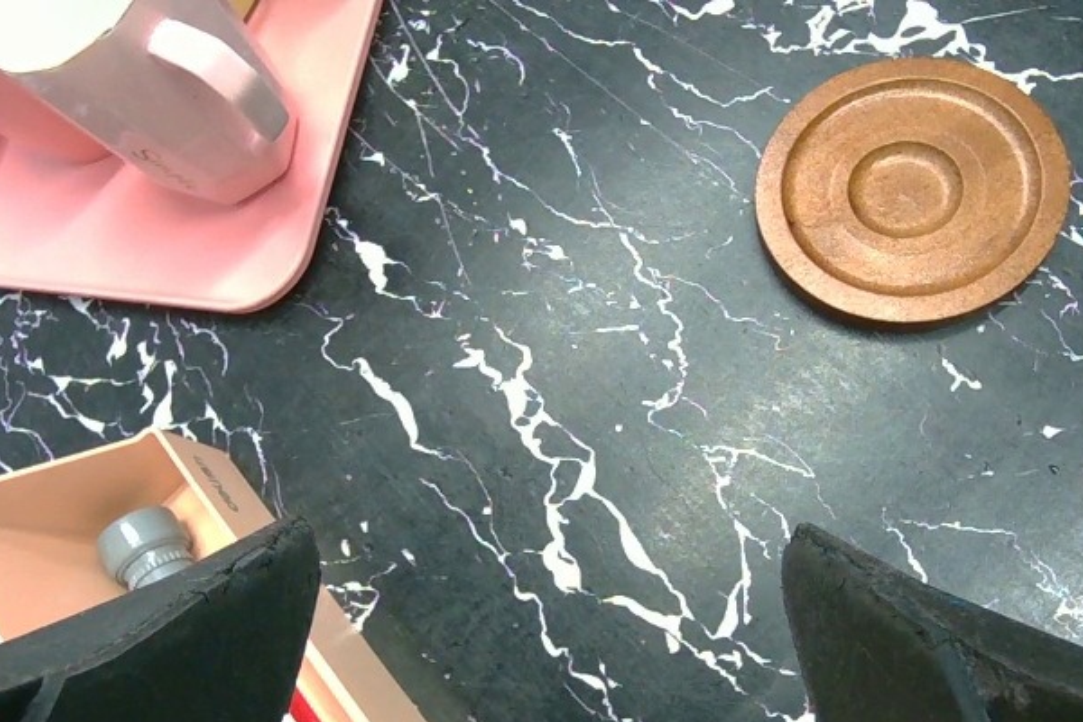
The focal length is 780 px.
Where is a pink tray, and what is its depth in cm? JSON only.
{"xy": [65, 230], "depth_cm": 39.7}
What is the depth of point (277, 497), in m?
0.334
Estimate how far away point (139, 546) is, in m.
0.311
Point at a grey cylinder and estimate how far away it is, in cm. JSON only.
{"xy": [145, 542], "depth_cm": 31.1}
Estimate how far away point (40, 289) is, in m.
0.384
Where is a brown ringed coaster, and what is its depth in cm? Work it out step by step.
Pixel: (910, 185)
Edges: (757, 192), (1067, 192)
Span in the image = 1067 − 757 = 310 px
Actual span ≈ 10.8 cm
Distance = focal length × actual span / span in the image = 780 × 10.8 / 310 = 27.2 cm
